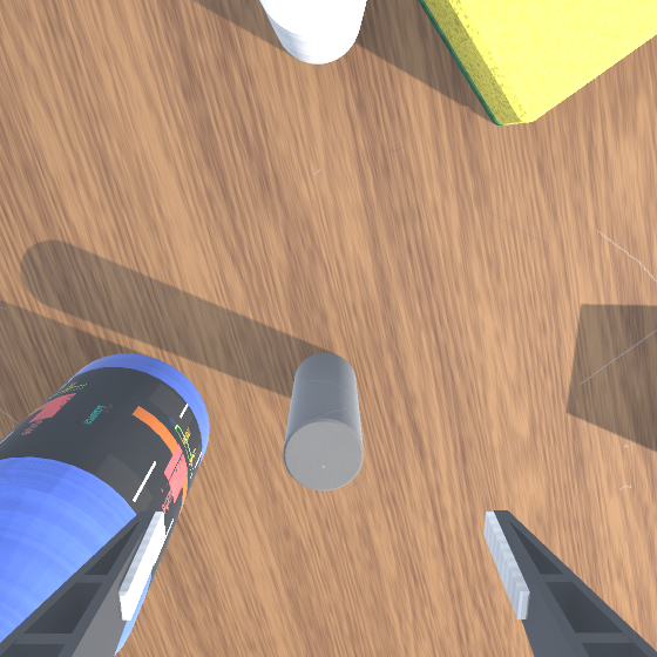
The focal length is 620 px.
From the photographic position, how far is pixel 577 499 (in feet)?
0.822

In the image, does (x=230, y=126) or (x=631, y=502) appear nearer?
(x=230, y=126)

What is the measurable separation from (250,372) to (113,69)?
11.5 cm

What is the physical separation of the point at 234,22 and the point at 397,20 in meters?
0.053

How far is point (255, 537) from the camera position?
256 mm

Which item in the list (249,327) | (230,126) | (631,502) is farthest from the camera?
(631,502)

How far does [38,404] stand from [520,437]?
0.617ft

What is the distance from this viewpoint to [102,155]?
0.700 feet

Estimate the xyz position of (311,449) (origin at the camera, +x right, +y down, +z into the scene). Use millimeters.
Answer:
(-5, 35, 179)

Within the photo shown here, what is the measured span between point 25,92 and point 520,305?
18.7 cm

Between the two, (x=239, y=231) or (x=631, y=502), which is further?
(x=631, y=502)

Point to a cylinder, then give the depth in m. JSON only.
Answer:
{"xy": [324, 425], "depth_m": 0.176}

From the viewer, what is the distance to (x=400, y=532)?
0.837 ft

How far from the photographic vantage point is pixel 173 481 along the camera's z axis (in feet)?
0.619

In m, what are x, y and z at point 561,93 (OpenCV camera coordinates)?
(0.066, -0.067, 0.175)

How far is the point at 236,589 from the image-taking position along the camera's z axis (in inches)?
10.37

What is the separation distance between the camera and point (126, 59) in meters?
0.205

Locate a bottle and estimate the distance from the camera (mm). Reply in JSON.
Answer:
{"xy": [94, 474], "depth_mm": 158}

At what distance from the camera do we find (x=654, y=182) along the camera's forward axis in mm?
215
